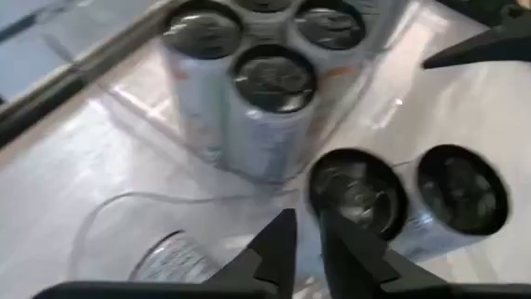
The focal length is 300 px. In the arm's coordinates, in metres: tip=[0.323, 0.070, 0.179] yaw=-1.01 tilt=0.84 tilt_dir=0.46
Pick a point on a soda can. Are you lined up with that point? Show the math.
Soda can: at (202, 28)
Spot straight below the gripper: (275, 287)
Gap right in the image ≈ -0.058 m
Gap up in the image ≈ 0.129 m
Image right, in the arm's axes = (cos(yaw), sin(yaw)) = (cos(-1.01), sin(-1.01)) = (0.532, -0.847)
Image up, in the arm's axes = (-sin(yaw), cos(yaw)) = (0.847, 0.532)
Move = gap right × image right + gap up × image up = -0.058 × (0.532, -0.847) + 0.129 × (0.847, 0.532) = (0.078, 0.118) m
New position = tip + move = (0.323, 0.070) + (0.078, 0.118) = (0.401, 0.188) m
Distance to move = √(0.078² + 0.118²) = 0.141 m
Lined up (within 0.02 m)? 0.141 ≥ 0.02, so no
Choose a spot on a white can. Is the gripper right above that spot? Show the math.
White can: at (262, 21)
Spot straight below the gripper: (275, 287)
Gap right in the image ≈ -0.023 m
Gap up in the image ≈ 0.137 m
Image right, in the arm's axes = (cos(yaw), sin(yaw)) = (cos(-1.01), sin(-1.01)) = (0.532, -0.847)
Image up, in the arm's axes = (-sin(yaw), cos(yaw)) = (0.847, 0.532)
Move = gap right × image right + gap up × image up = -0.023 × (0.532, -0.847) + 0.137 × (0.847, 0.532) = (0.104, 0.092) m
New position = tip + move = (0.323, 0.070) + (0.104, 0.092) = (0.427, 0.162) m
Distance to move = √(0.104² + 0.092²) = 0.139 m
Lined up (within 0.02 m)? 0.139 ≥ 0.02, so no
